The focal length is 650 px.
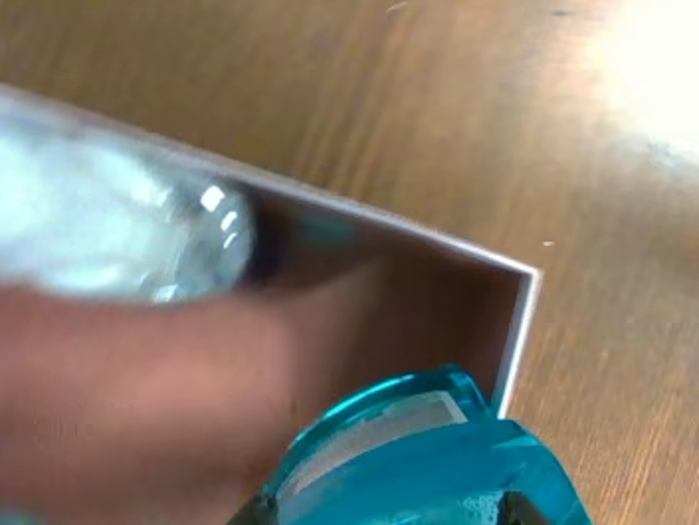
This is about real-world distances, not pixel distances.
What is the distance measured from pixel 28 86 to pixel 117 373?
135 mm

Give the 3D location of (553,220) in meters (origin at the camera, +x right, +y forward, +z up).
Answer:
(0.096, 0.299, 0.019)

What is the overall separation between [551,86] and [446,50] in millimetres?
52

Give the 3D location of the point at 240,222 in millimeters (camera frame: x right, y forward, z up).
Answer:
(-33, 202, 12)

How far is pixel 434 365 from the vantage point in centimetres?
29.3

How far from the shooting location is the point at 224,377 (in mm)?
293

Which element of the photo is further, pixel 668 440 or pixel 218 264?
pixel 668 440

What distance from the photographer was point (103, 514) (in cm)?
28.9

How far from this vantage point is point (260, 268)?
0.970 feet

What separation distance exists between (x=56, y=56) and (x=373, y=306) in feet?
0.593

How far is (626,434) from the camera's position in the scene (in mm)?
294

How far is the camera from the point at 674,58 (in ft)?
0.994

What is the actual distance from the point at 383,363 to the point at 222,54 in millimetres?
159

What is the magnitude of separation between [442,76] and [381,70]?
0.094 feet

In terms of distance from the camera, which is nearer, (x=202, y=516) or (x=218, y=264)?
(x=218, y=264)

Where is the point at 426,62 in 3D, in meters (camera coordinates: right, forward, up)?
(0.036, 0.302, 0.092)

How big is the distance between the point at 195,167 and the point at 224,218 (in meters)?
0.019

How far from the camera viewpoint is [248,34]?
303 mm

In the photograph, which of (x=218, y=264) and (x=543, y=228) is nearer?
(x=218, y=264)

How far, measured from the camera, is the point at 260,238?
0.296 metres

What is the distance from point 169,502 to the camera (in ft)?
0.950
